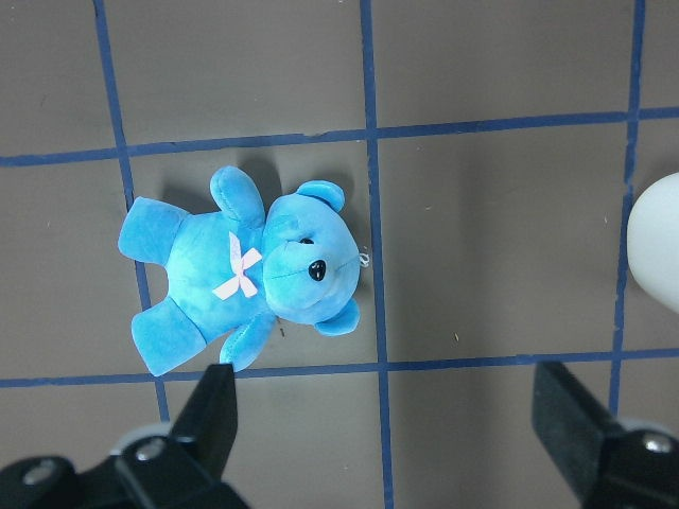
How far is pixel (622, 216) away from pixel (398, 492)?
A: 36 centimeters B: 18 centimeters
A
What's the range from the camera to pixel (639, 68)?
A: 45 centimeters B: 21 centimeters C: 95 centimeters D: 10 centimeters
A
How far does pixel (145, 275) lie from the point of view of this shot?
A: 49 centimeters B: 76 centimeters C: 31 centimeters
A
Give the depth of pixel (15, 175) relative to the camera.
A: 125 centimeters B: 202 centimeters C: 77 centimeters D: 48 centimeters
D
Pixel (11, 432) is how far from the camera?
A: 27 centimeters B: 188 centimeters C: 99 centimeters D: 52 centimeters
D
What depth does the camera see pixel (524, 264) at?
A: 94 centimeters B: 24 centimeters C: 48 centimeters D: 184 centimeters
C
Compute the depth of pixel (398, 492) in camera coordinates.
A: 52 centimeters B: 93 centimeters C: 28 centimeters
A
